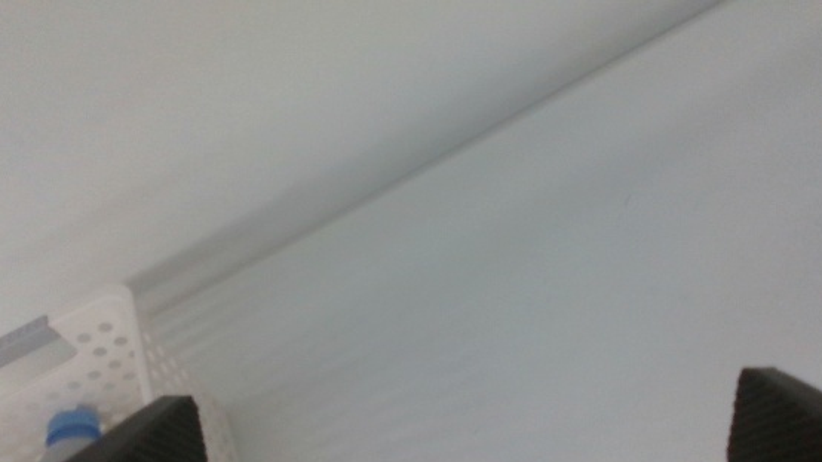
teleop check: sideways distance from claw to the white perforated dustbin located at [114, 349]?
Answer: Left by 22.5 cm
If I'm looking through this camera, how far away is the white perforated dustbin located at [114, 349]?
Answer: 46.0 cm
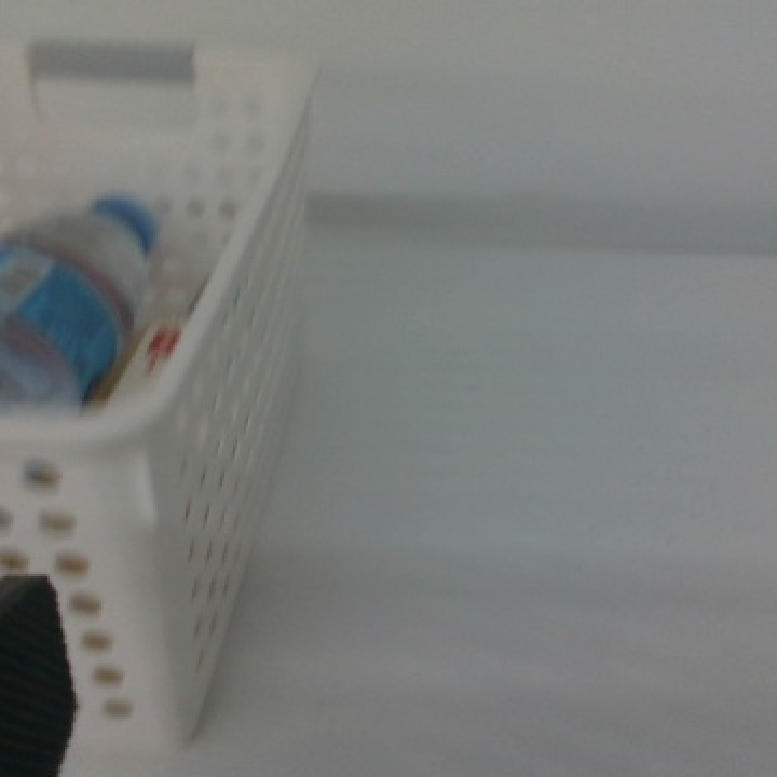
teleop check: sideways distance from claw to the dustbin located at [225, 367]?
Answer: Left by 5.9 cm
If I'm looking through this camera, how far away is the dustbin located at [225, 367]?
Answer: 29.4 cm
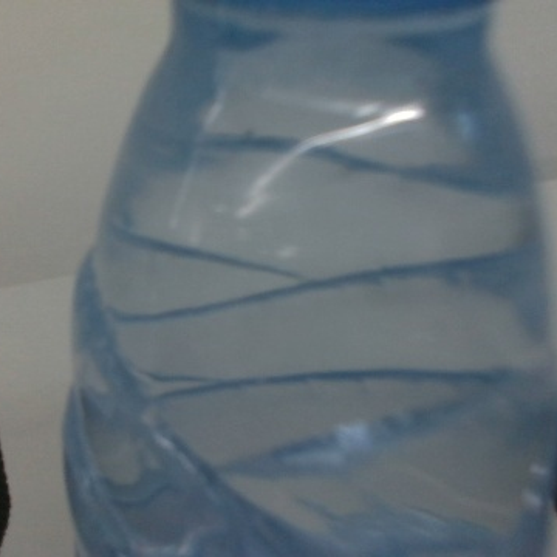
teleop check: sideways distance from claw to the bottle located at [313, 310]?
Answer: Right by 2.1 cm
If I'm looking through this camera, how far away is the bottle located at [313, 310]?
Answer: 27.9 cm
